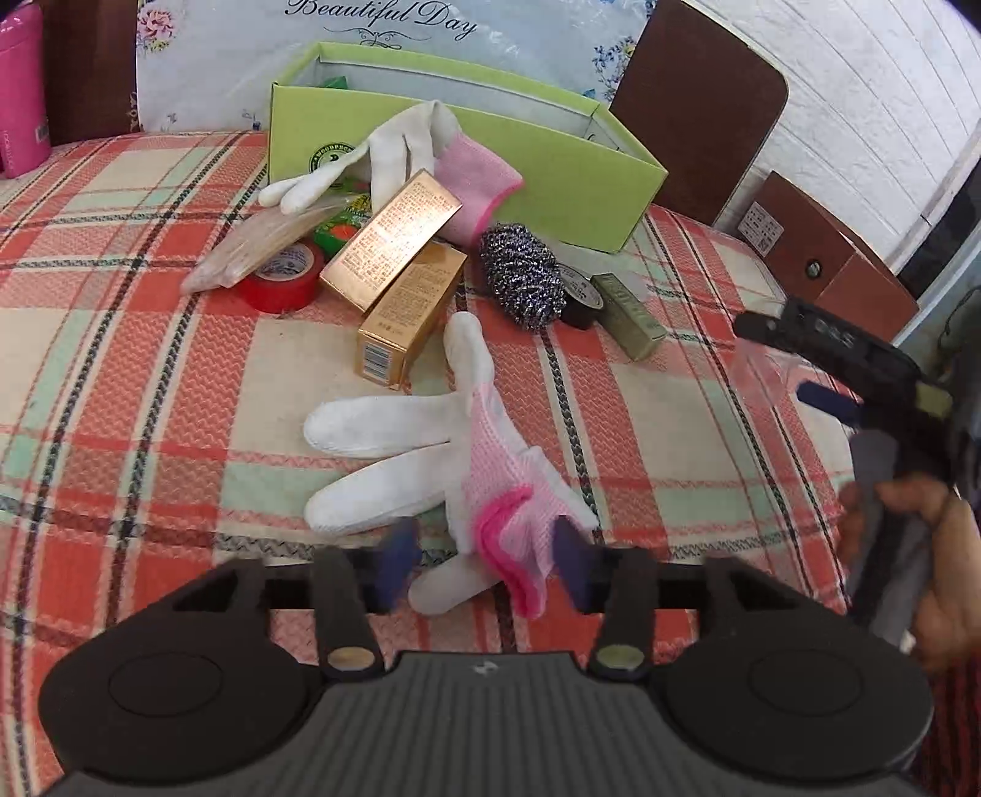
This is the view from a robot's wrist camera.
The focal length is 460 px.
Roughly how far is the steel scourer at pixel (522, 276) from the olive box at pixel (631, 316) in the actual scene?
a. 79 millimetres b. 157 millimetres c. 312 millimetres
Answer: a
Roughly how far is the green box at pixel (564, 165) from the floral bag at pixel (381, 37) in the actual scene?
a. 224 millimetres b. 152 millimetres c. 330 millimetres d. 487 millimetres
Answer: a
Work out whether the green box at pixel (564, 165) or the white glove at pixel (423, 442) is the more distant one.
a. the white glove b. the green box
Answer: b
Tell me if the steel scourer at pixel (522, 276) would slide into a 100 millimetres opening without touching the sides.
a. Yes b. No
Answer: a
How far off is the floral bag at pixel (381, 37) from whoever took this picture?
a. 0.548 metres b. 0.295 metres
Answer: b
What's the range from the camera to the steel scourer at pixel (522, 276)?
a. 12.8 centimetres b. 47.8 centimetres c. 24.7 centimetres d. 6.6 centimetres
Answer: c
